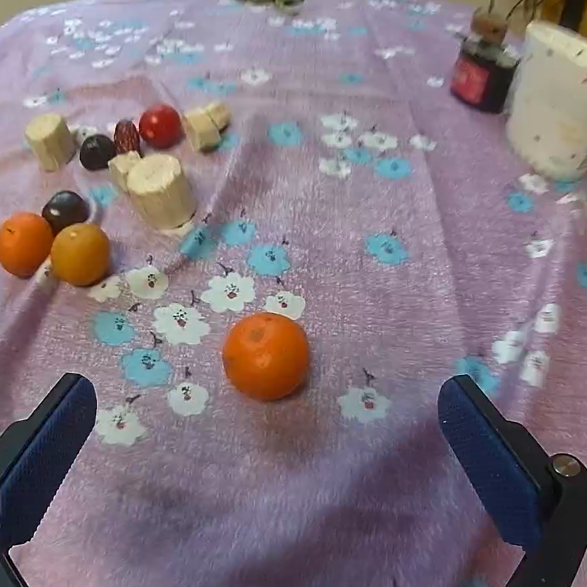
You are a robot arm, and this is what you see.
### Compare the depth of the white patterned cup seen at (x=572, y=95) and the small orange seen at (x=266, y=350). Which is farther?
the white patterned cup

### I'm about to grab the small orange seen at (x=266, y=350). How wide is it?
3.4 centimeters

### What's the camera depth reading for the red fruit seen at (x=159, y=125)?
25.6 centimeters

